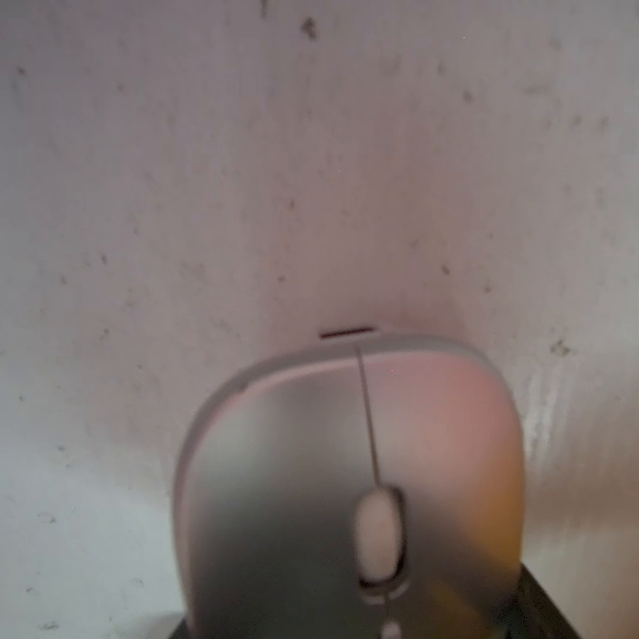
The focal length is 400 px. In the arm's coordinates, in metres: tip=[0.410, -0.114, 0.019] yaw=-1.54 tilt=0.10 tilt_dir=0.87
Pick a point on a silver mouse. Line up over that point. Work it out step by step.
Silver mouse: at (392, 602)
Going straight down, the gripper lands at: (376, 582)
Offset right in the image ≈ 0.005 m
Offset up in the image ≈ 0.020 m, after correcting for the viewing angle (in raw pixels, the point is below the landing spot)
Image right, in the arm's axes = (cos(yaw), sin(yaw)) = (cos(-1.54), sin(-1.54)) = (0.031, -1.000)
Image up, in the arm's axes = (-sin(yaw), cos(yaw)) = (1.000, 0.031)
Move = offset right × image right + offset up × image up = 0.005 × (0.031, -1.000) + 0.020 × (1.000, 0.031) = (0.020, -0.004) m
New position = tip + move = (0.410, -0.114) + (0.020, -0.004) = (0.430, -0.118) m
Distance to move = √(0.020² + (-0.004)²) = 0.02040 m
Lined up to begin with (within 0.02 m)? 0.02040 ≥ 0.02, so no
